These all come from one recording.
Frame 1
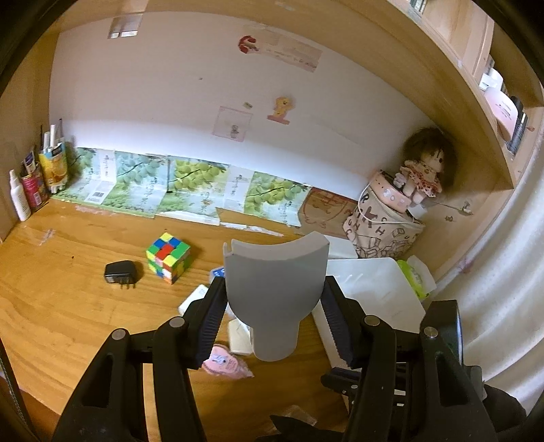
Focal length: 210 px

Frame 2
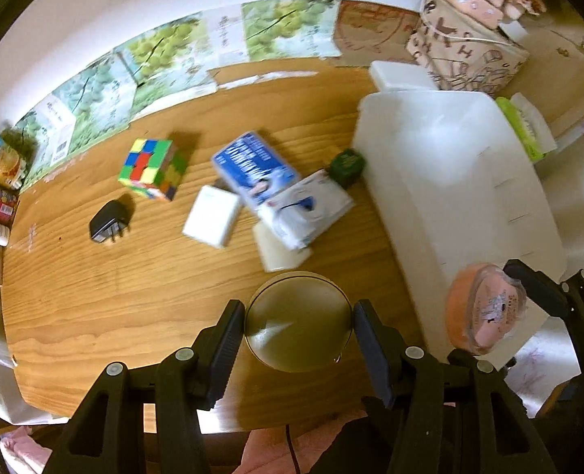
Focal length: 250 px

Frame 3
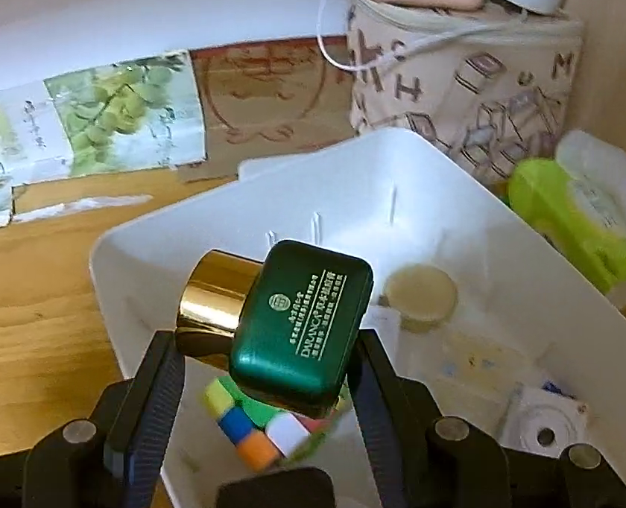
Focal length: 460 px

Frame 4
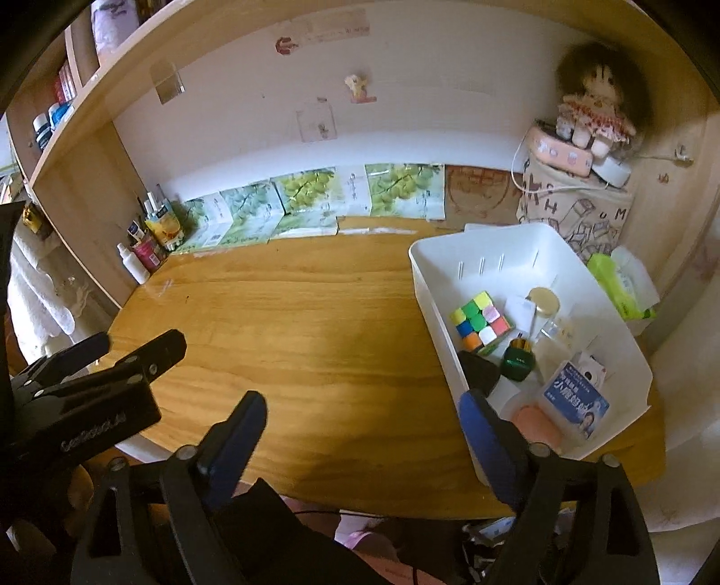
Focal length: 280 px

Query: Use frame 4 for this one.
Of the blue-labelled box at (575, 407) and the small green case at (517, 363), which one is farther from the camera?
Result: the small green case
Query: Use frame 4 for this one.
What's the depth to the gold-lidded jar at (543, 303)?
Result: 35.0 centimeters
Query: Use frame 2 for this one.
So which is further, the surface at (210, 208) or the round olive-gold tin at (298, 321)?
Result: the surface at (210, 208)
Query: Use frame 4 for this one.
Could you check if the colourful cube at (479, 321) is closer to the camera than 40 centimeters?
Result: yes
